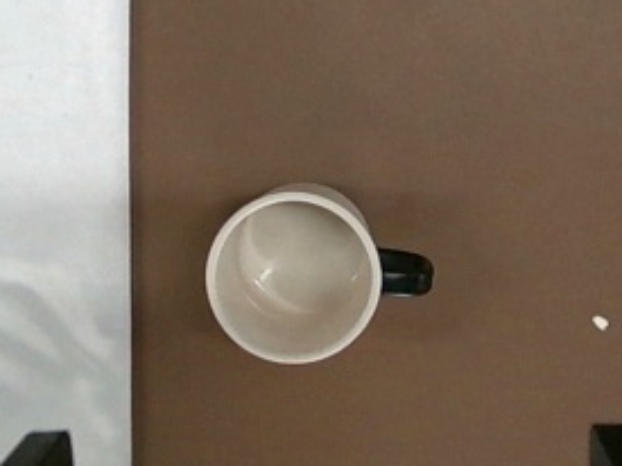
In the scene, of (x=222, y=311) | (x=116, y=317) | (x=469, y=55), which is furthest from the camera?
(x=116, y=317)

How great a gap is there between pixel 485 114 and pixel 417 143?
0.05 metres

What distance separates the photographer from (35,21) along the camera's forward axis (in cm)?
55.5

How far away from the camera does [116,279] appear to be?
57.8 centimetres

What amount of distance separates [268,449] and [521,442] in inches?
6.47

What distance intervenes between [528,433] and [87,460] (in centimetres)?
28.5

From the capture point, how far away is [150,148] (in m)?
0.56

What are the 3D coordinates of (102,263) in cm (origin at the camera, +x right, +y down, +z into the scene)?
(-13.1, 1.8, 57.7)

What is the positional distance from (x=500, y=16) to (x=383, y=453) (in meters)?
0.29

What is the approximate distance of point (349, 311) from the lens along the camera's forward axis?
0.52 m

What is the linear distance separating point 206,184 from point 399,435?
0.20 metres

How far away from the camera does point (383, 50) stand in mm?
544

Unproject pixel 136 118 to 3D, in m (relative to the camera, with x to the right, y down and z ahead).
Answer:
(-0.109, -0.073, 0.562)

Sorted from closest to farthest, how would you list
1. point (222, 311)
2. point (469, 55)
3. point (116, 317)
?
point (222, 311) → point (469, 55) → point (116, 317)

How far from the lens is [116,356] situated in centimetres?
58.6

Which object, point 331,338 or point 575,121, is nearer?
point 331,338

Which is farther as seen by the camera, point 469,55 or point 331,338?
point 469,55

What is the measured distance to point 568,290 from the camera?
56.1 centimetres

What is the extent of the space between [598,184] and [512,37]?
0.358ft

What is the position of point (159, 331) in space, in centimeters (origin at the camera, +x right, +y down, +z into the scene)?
(-9.6, 6.1, 58.5)

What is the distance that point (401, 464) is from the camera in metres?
0.59

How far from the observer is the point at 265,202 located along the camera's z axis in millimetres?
479

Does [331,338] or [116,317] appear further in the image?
[116,317]
